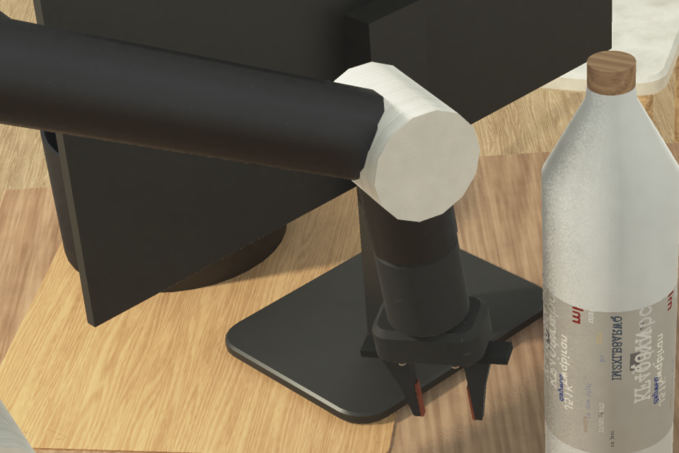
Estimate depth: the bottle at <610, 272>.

116cm

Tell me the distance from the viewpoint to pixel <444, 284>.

109cm

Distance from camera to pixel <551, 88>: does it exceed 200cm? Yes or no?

Yes

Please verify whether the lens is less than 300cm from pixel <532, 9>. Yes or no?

Yes

